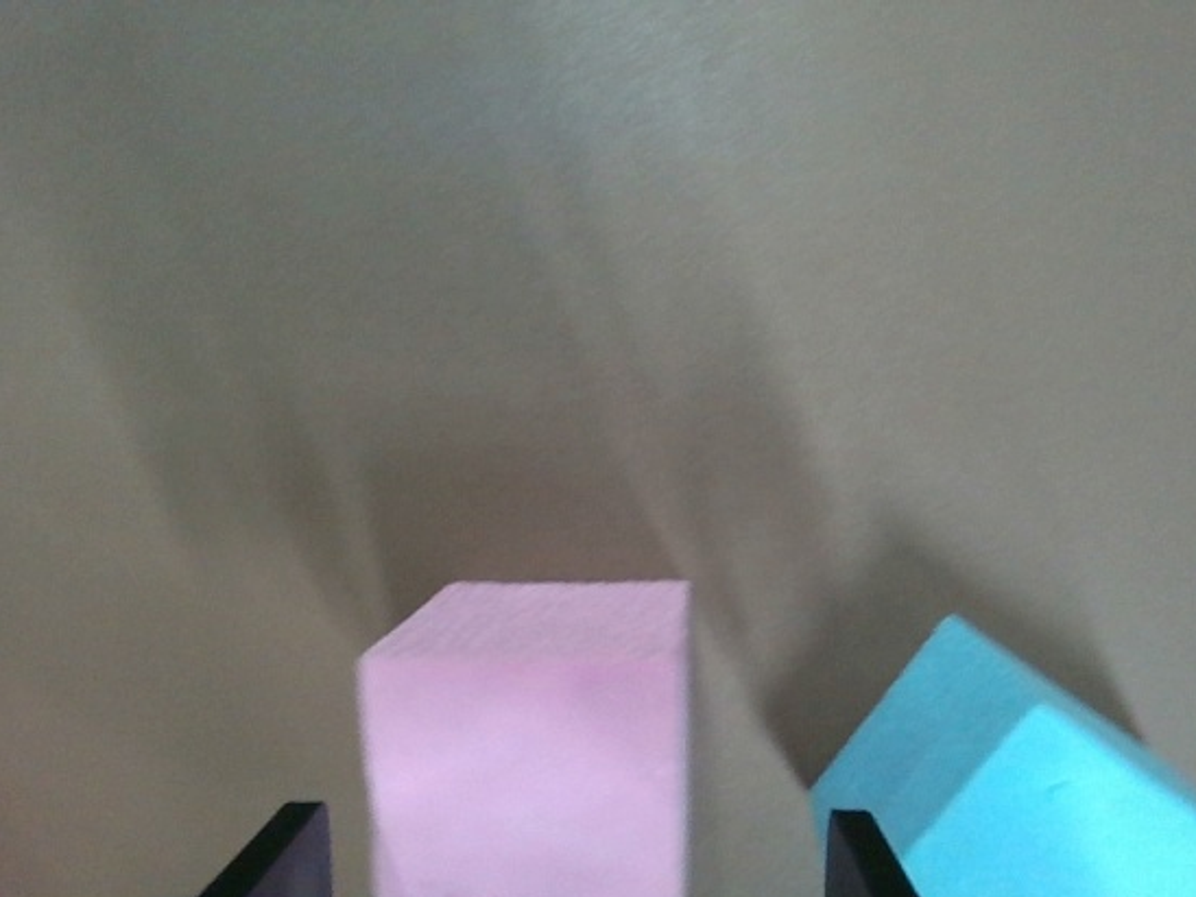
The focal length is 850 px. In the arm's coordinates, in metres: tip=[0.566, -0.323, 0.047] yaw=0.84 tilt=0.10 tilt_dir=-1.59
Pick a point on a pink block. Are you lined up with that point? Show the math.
Pink block: at (529, 769)
Spot straight below the gripper: (580, 852)
Gap right in the image ≈ -0.008 m
Gap up in the image ≈ 0.020 m
Image right, in the arm's axes = (cos(yaw), sin(yaw)) = (cos(0.84), sin(0.84)) = (0.667, 0.745)
Image up, in the arm's axes = (-sin(yaw), cos(yaw)) = (-0.745, 0.667)
Move = gap right × image right + gap up × image up = -0.008 × (0.667, 0.745) + 0.020 × (-0.745, 0.667) = (-0.020, 0.007) m
Goal = tip + move = (0.566, -0.323) + (-0.020, 0.007) = (0.546, -0.316) m
Length of the move = √((-0.020)² + 0.007²) = 0.021 m
Lined up (within 0.02 m)? 0.021 ≥ 0.02, so no
